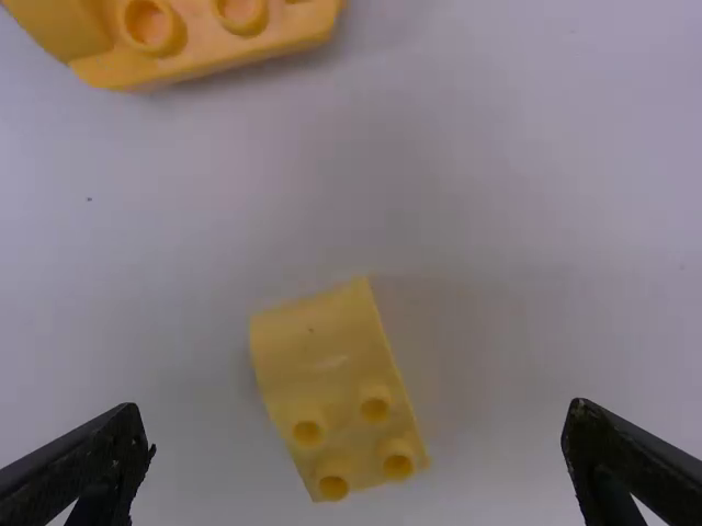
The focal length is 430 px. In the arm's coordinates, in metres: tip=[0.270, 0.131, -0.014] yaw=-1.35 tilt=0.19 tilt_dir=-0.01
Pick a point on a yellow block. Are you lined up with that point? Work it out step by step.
Yellow block: at (340, 395)
Spot straight below the gripper: (355, 420)
Error right in the image ≈ -0.004 m
Error up in the image ≈ 0.006 m
Image right, in the arm's axes = (cos(yaw), sin(yaw)) = (cos(-1.35), sin(-1.35)) = (0.219, -0.976)
Image up, in the arm's axes = (-sin(yaw), cos(yaw)) = (0.976, 0.219)
Move = error right · image right + error up · image up = -0.004 · (0.219, -0.976) + 0.006 · (0.976, 0.219) = (0.005, 0.005) m
Target = tip + move = (0.270, 0.131) + (0.005, 0.005) = (0.275, 0.136) m
Length of the move = √(0.005² + 0.005²) = 0.007 m
Lined up (within 0.02 m)? 0.007 < 0.02, so yes
